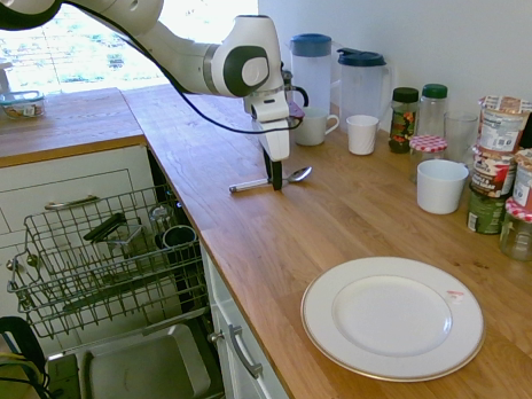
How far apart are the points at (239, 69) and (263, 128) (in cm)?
12.4
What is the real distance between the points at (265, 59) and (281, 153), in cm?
17.2
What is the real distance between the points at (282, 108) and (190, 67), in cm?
17.6
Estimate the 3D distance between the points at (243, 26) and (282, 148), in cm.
22.2
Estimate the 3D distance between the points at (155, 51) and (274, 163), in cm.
30.2
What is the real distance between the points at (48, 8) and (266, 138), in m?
0.44
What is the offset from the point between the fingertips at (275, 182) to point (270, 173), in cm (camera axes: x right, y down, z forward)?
-1.5, -2.4, 1.9
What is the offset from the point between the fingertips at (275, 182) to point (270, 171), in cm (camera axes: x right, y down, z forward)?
-1.5, -2.9, 1.6
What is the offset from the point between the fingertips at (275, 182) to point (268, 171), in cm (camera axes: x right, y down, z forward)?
-1.7, -2.8, 1.5
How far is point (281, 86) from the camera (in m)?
0.87
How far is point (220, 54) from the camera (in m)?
0.74
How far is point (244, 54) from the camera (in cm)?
74.5
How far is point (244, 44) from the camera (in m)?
0.76
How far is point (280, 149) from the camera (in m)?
0.85
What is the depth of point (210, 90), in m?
0.78
